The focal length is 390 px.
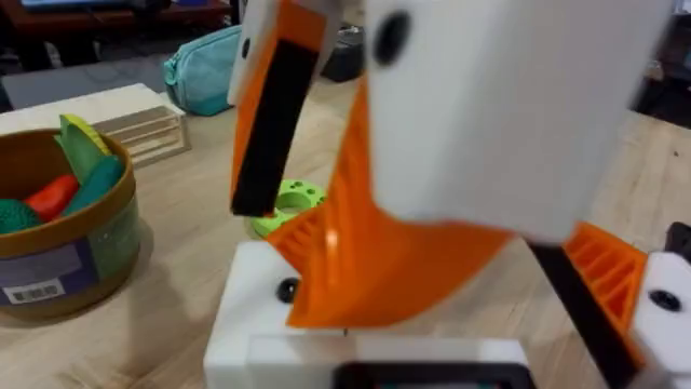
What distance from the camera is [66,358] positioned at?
0.927 feet

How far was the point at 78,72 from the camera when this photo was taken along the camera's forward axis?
1.300 m

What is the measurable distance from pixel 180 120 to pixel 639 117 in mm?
837

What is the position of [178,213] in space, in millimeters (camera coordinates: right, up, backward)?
(-172, -16, -415)

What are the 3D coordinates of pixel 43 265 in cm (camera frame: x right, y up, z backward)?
(-20.0, -4.5, -26.3)

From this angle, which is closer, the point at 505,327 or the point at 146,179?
the point at 505,327

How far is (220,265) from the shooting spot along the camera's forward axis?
14.38 inches

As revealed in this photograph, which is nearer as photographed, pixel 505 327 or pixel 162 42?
pixel 505 327

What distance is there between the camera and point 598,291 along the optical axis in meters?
0.097

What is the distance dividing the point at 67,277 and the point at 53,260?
0.020 m

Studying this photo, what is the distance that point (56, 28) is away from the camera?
116.5cm

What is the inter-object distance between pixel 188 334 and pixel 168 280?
0.200 feet

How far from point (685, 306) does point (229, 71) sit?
60.6 centimetres

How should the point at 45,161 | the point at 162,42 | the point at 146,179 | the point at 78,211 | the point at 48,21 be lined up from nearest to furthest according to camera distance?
1. the point at 78,211
2. the point at 45,161
3. the point at 146,179
4. the point at 48,21
5. the point at 162,42

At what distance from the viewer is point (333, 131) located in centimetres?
59.2

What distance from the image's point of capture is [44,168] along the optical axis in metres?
0.347

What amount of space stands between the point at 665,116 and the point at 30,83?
212.5 centimetres

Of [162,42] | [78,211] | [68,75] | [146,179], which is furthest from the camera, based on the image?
[162,42]

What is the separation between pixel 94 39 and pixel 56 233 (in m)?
1.365

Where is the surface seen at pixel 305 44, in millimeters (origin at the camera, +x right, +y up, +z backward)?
(-17, 71, -182)

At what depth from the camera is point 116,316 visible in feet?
1.027

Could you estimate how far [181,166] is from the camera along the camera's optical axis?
1.572ft

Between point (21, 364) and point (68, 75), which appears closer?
point (21, 364)
